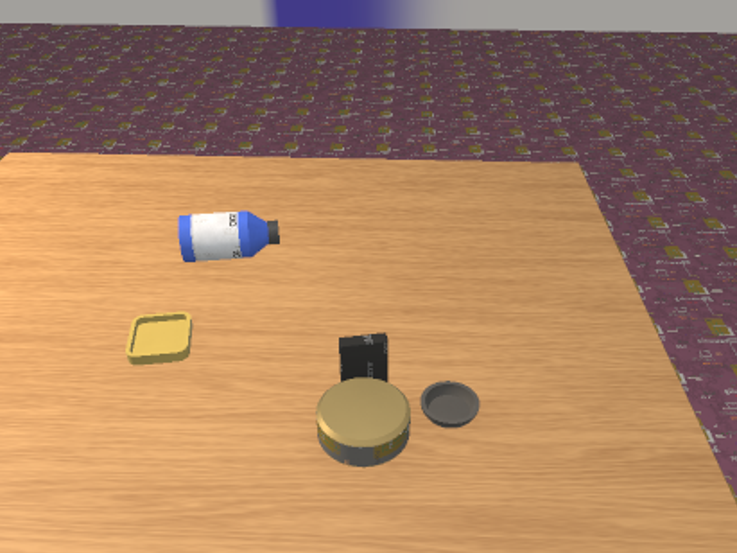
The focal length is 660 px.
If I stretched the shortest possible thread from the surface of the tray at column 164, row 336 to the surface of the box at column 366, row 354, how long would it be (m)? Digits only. 0.17
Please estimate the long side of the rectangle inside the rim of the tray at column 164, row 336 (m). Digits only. 0.06
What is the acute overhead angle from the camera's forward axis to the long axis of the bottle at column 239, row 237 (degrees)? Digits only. 82
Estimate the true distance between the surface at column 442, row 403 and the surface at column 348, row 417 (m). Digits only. 0.11
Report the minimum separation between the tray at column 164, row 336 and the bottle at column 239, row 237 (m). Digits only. 0.10
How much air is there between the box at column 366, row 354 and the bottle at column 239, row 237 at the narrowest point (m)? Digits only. 0.25
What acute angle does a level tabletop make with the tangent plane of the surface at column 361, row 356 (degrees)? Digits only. 90
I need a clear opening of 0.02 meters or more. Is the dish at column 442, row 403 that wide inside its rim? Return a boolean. True
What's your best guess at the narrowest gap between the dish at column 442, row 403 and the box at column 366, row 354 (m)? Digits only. 0.04
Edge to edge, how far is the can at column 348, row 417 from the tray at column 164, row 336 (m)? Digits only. 0.17
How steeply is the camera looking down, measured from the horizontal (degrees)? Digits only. 34
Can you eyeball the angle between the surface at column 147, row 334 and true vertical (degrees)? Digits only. 89
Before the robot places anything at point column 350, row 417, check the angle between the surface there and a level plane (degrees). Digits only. 0
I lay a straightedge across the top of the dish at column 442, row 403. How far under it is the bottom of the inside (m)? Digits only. 0.01
